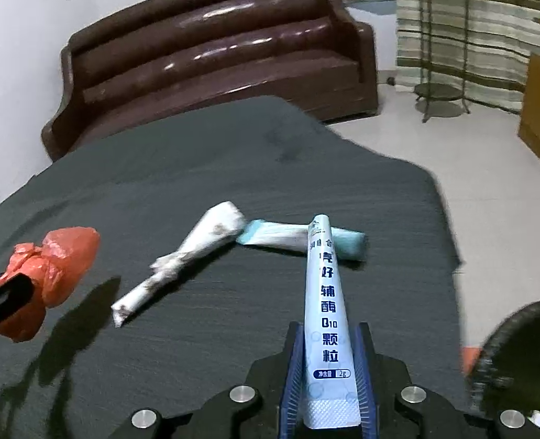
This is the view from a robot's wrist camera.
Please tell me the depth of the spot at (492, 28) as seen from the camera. 4.1ft.
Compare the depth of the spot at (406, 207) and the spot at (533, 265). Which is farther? The spot at (533, 265).
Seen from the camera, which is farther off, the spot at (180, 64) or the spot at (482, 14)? The spot at (180, 64).
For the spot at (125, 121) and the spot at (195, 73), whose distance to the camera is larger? The spot at (195, 73).
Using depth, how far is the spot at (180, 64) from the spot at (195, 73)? 0.4ft.
